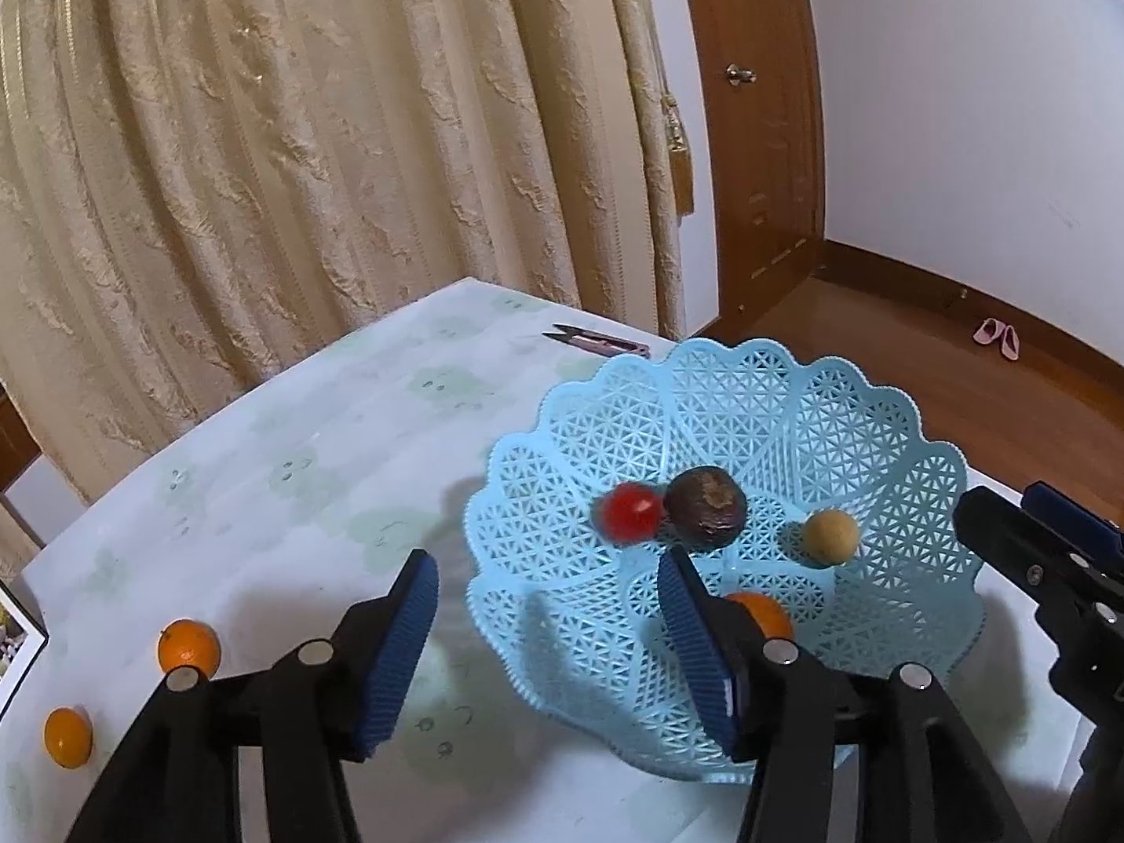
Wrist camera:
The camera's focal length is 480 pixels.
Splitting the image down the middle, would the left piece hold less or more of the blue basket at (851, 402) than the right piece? less
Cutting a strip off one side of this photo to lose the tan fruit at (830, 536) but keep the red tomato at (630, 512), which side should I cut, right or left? right
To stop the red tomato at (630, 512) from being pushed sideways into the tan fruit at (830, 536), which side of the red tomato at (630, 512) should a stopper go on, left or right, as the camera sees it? right
